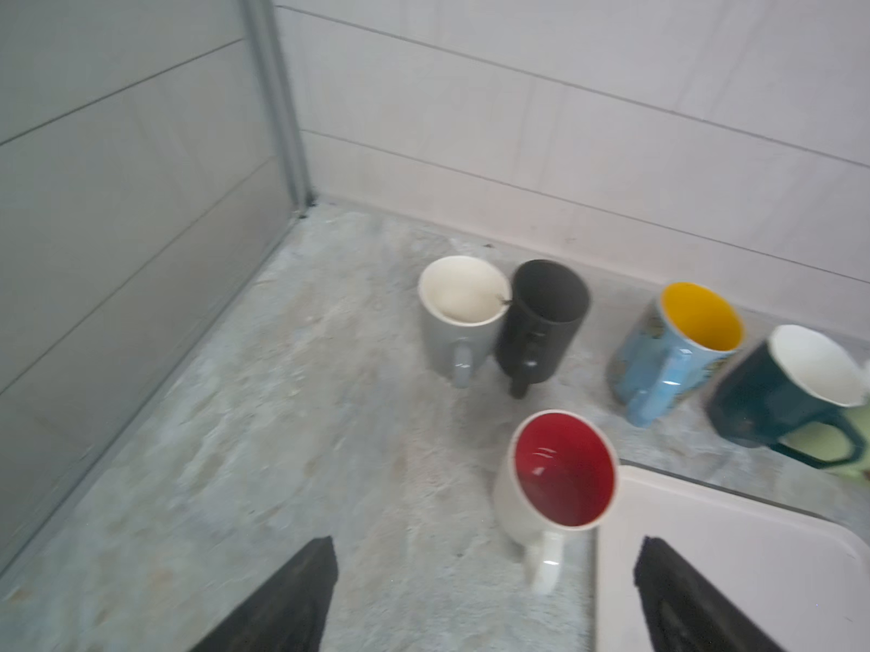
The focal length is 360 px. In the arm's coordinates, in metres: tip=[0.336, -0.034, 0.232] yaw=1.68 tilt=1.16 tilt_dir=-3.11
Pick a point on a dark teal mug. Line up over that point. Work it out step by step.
Dark teal mug: at (791, 386)
Going straight down, the gripper lands at: (429, 630)
Error right in the image ≈ 0.290 m
Error up in the image ≈ 0.151 m
Image right, in the arm's axes = (cos(yaw), sin(yaw)) = (cos(1.68), sin(1.68)) = (-0.109, 0.994)
Image up, in the arm's axes = (-sin(yaw), cos(yaw)) = (-0.994, -0.109)
Move = error right * image right + error up * image up = 0.290 * (-0.109, 0.994) + 0.151 * (-0.994, -0.109) = (-0.182, 0.272) m
Goal = tip + move = (0.336, -0.034) + (-0.182, 0.272) = (0.154, 0.238) m
Distance to move = sqrt((-0.182)^2 + 0.272^2) = 0.327 m
Already lined up (within 0.02 m)? 0.327 >= 0.02, so no
